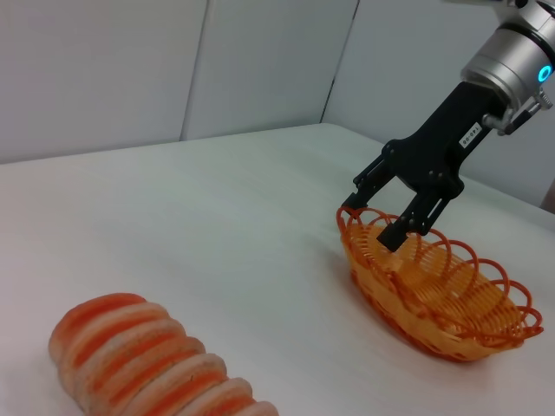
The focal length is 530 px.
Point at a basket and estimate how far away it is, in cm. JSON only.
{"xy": [432, 292], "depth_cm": 43.0}
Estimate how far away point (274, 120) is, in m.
0.776
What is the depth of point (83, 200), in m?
0.416
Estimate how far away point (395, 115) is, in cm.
87.5
